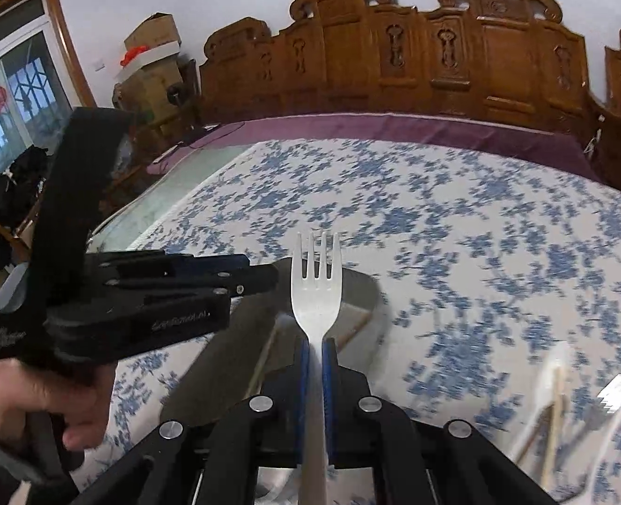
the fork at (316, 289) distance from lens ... 15.0 cm
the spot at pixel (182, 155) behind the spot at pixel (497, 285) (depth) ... 106.5 cm
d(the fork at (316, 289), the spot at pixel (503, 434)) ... 19.5 cm
